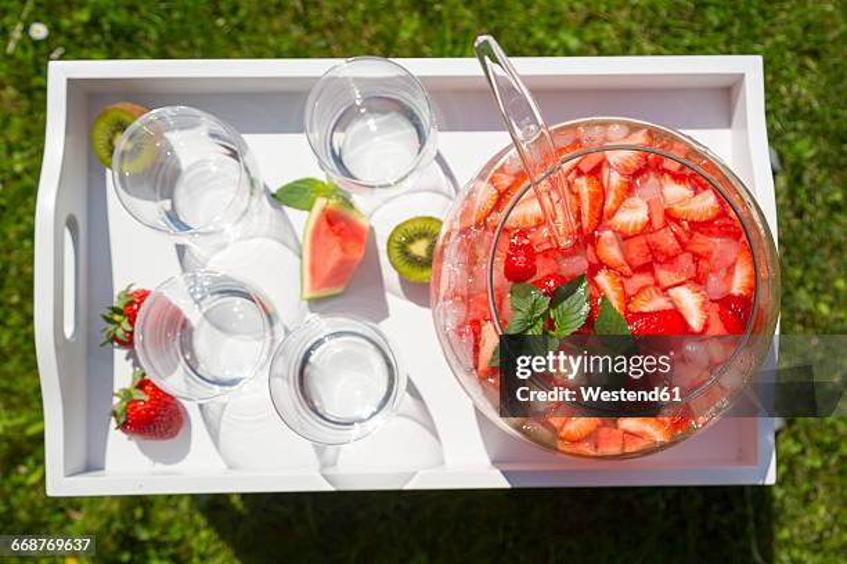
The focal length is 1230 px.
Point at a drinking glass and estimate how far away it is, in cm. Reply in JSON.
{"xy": [186, 174], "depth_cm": 81.7}
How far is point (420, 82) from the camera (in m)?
0.794
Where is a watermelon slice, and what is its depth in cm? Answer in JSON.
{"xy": [332, 246], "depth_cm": 79.7}
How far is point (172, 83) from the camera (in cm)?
80.6
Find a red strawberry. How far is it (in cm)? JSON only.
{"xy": [147, 411], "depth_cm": 79.2}
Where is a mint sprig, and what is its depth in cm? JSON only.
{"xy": [307, 192], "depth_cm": 81.1}
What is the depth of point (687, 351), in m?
0.690
